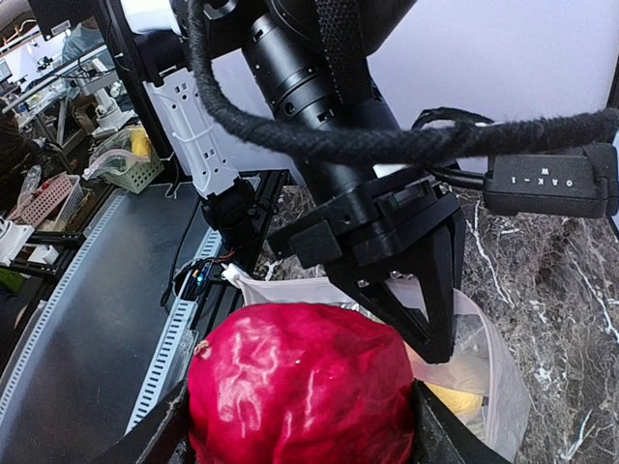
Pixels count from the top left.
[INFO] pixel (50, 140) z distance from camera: 248 cm
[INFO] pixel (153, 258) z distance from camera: 64 cm
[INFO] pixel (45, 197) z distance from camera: 102 cm
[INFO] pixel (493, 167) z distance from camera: 10 cm
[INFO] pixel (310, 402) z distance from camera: 7 cm
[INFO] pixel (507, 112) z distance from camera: 53 cm
